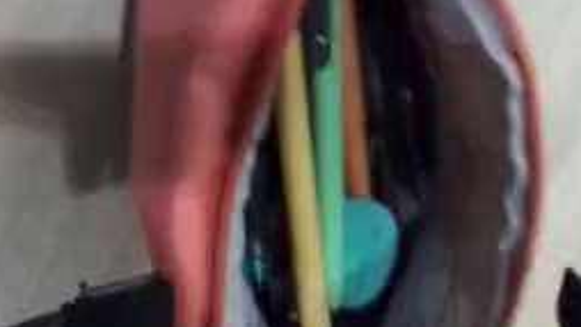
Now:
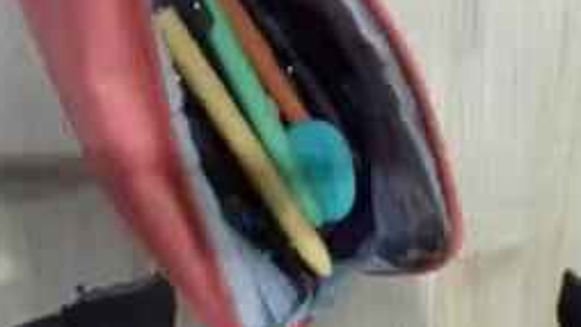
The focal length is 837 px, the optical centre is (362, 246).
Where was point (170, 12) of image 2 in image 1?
[296, 35]
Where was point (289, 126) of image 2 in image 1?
[348, 196]
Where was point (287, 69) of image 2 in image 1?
[370, 139]
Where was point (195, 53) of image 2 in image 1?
[299, 87]
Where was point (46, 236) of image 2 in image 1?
[39, 194]
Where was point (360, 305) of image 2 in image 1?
out of view
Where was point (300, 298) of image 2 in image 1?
out of view
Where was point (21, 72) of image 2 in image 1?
[96, 14]
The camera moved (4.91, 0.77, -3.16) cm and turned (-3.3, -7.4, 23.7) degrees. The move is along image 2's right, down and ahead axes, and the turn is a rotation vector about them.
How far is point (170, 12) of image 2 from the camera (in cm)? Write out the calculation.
Same point in image 1: (296, 35)
Lens distortion: small
Without the rotation = (296, 35) rotated by (3.3, 7.4, -23.7) degrees = (311, 9)
Disparity in x = 311 − 170 = 141 px
Pixels from centre = 311 − 362 = -51 px
Depth = (focal length × move right − pixels from centre × move ahead) / disparity = (837 × 4.91 − (-51) × (-3.16)) / 141 = (4109.67 − 161.16) / 141 = 3948.51 / 141 = 28.0 cm
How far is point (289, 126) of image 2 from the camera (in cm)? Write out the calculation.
Same point in image 1: (348, 196)
Lens distortion: small
Without the rotation = (348, 196) rotated by (3.3, 7.4, -23.7) degrees = (425, 136)
Disparity in x = 425 − 289 = 136 px
Pixels from centre = 425 − 362 = 63 px
Depth = (focal length × move right − pixels from centre × move ahead) / disparity = (837 × 4.91 − 63 × (-3.16)) / 136 = (4109.67 − (-199.08)) / 136 = 4308.75 / 136 = 31.7 cm
